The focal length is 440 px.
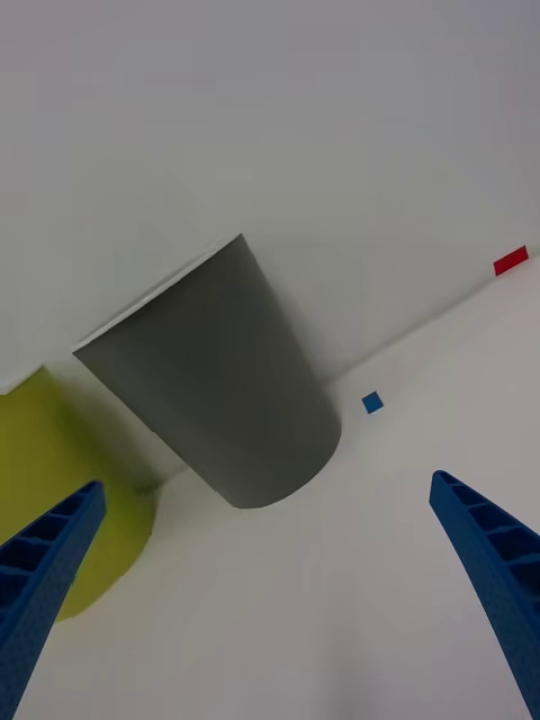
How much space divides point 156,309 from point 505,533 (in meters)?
0.277

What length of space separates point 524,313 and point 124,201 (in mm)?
453

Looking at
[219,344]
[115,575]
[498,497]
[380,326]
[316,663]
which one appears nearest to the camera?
[316,663]

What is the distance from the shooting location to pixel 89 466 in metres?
0.475

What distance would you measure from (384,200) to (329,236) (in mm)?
77

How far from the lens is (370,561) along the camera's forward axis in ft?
1.016

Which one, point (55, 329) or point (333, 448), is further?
point (55, 329)

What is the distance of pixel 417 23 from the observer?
1.503 ft

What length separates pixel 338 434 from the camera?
0.462 m

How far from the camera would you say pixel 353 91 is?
0.477 m

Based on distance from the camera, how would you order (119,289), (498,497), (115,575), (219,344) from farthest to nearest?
(119,289) > (115,575) > (219,344) > (498,497)

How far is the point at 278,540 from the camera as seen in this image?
1.258 feet

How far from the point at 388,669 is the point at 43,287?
1.662ft

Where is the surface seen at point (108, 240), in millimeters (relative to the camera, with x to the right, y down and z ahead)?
(-185, -140, 509)

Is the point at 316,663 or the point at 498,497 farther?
the point at 498,497

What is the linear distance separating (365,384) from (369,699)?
0.340 meters

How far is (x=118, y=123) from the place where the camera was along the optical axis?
466 mm

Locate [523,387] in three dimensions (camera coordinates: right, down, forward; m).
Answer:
(0.215, 0.022, 0.369)

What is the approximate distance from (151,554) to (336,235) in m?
0.424

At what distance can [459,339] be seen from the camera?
0.493 m

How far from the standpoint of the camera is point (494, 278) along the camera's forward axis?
1.869ft

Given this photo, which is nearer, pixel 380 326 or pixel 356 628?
pixel 356 628

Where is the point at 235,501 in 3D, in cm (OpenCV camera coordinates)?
(-3.4, 14.4, 45.1)
